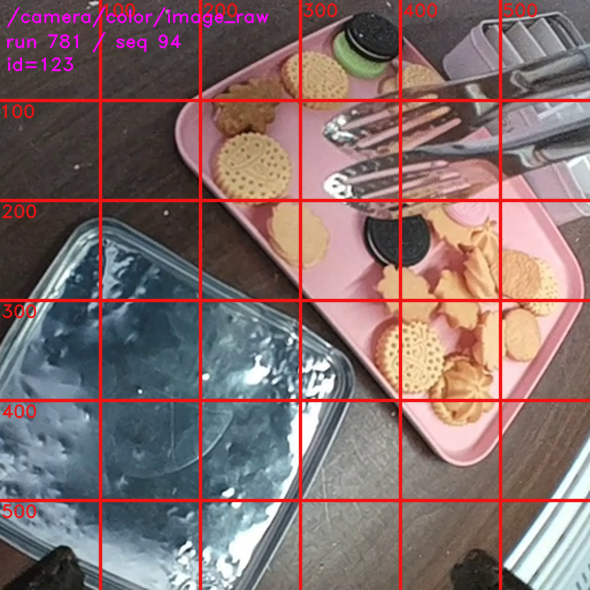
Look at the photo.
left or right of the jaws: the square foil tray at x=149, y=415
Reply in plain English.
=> Left.
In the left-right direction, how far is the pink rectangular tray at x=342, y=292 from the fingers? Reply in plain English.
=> Maybe 0.045 metres to the right.
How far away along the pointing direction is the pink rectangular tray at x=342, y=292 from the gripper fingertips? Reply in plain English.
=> The pink rectangular tray at x=342, y=292 is 0.209 metres ahead.
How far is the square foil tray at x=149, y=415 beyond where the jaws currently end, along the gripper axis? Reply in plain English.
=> 0.146 metres or so.
